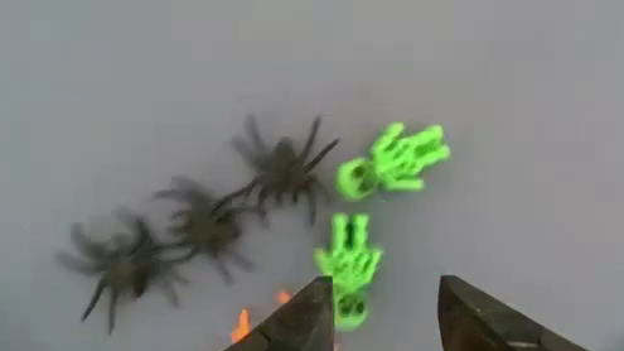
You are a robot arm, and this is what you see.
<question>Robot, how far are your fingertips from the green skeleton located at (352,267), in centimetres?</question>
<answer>1.9</answer>
